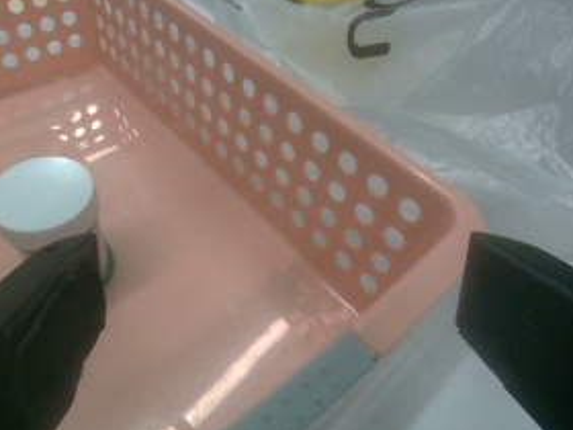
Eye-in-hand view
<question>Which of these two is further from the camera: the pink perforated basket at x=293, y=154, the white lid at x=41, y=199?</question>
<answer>The pink perforated basket lies farther out.</answer>
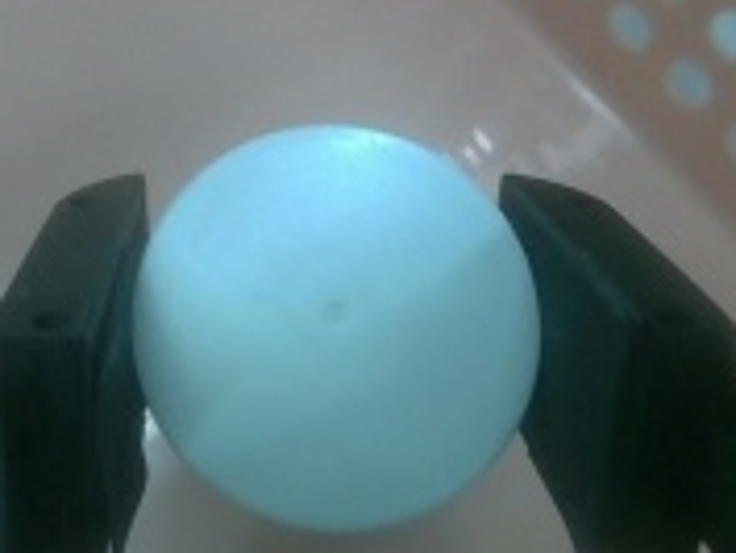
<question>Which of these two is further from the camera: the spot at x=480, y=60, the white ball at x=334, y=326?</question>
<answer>The spot at x=480, y=60 lies farther out.</answer>
